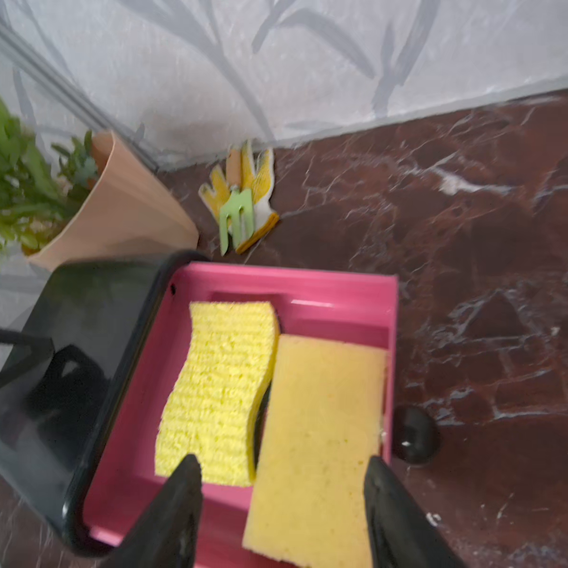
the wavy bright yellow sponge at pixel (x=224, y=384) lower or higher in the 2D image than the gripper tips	higher
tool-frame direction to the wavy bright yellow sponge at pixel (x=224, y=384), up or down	down
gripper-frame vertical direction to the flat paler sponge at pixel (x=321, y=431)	down
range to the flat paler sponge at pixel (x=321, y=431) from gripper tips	0.103 m
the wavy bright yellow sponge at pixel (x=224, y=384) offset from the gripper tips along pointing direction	0.101 m
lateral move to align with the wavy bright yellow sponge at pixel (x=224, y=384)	left: 0.038 m
